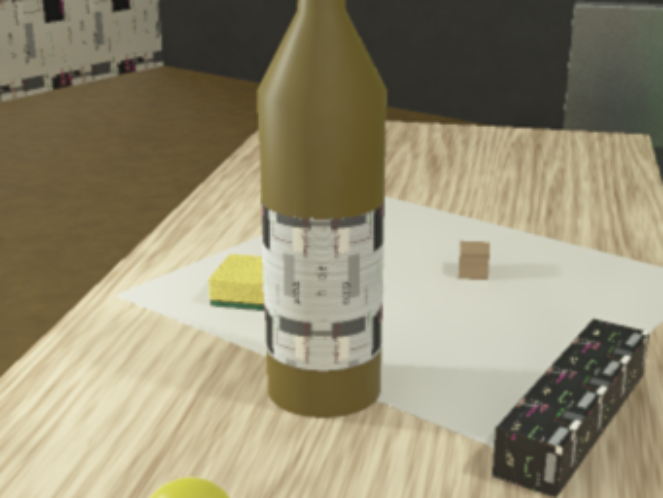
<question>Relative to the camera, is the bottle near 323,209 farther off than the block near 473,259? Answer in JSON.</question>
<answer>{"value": false}</answer>
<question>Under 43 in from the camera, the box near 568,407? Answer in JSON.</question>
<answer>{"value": true}</answer>
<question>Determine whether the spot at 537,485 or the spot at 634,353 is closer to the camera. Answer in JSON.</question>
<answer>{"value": "spot at 537,485"}</answer>
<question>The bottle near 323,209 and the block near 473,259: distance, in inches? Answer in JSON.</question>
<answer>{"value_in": 12.7}</answer>
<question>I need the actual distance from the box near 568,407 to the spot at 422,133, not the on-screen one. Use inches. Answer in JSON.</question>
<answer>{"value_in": 32.8}</answer>
